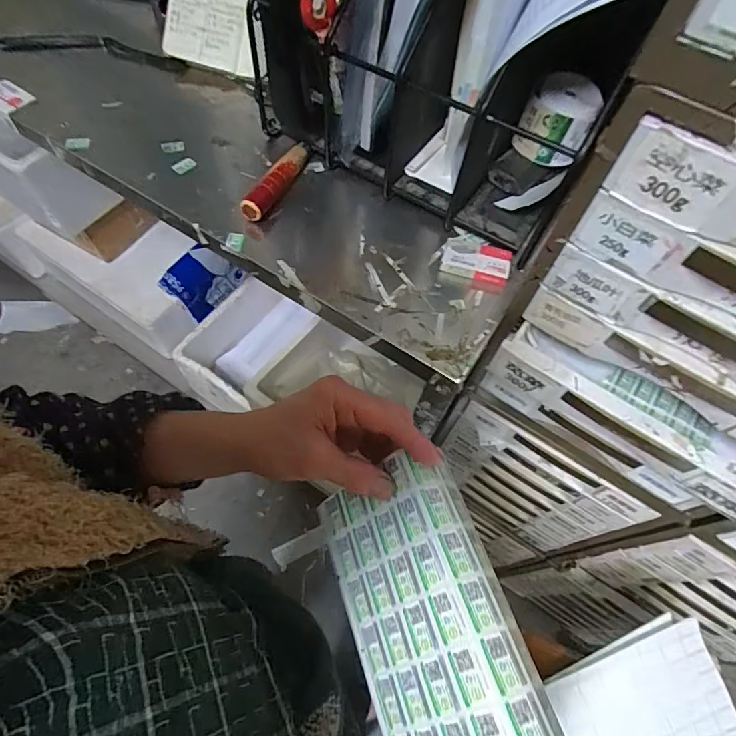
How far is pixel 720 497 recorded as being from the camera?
411 millimetres

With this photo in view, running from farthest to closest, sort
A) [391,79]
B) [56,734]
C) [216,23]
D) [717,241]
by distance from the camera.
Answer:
[216,23] → [391,79] → [717,241] → [56,734]

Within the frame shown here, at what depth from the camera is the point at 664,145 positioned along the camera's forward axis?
0.278 metres

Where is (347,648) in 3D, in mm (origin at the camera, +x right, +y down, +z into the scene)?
(-50, 694, 1133)

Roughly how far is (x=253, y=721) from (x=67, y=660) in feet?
0.450

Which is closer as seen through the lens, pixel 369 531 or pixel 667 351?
pixel 369 531

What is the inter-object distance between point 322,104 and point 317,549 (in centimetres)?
107.7

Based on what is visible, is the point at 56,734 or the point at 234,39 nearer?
the point at 56,734

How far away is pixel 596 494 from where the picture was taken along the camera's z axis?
61.3 centimetres

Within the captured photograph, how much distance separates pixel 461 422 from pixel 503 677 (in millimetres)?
474

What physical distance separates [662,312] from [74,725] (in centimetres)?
42.8

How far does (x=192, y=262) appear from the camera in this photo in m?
1.219

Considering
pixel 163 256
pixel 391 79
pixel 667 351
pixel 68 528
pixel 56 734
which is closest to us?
pixel 56 734

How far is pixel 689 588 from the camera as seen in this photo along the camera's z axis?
0.651 m

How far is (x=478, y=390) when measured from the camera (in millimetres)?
599

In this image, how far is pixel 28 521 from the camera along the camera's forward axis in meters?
0.213

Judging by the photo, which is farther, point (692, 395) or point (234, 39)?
point (234, 39)

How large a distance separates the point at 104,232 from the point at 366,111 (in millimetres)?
1033

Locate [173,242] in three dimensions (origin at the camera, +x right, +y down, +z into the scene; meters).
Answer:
(-0.513, -0.331, 1.213)

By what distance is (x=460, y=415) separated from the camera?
0.677 m

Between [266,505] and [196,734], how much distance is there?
1100 millimetres

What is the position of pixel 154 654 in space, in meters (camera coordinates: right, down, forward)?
(-0.106, 0.143, 0.228)

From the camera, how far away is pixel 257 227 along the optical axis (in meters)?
0.513
